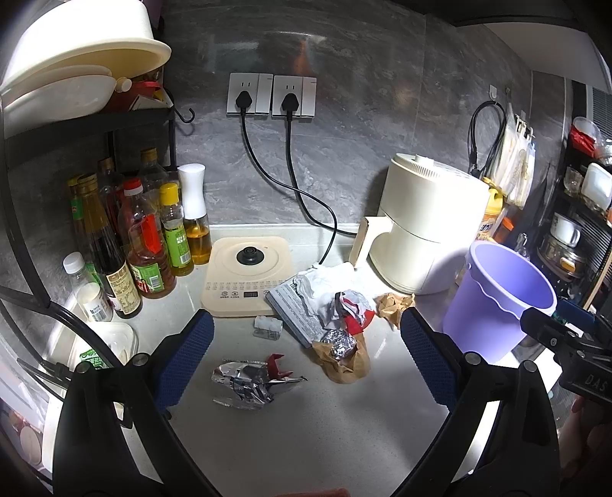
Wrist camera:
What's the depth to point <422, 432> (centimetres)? 21.0 cm.
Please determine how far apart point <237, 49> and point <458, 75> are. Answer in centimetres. 55.5 cm.
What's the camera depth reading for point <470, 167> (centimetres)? 56.3 cm.
